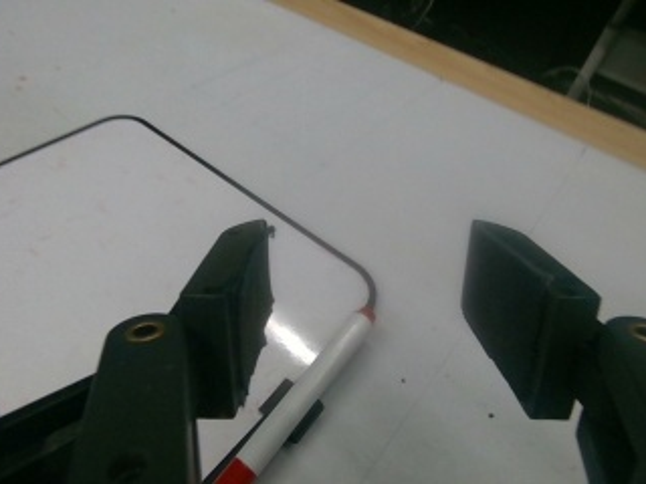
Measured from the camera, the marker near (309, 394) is 168 millimetres away.
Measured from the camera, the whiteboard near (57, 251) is 205 millimetres away.
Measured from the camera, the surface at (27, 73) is 305 millimetres away.
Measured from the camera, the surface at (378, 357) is 188 millimetres away.
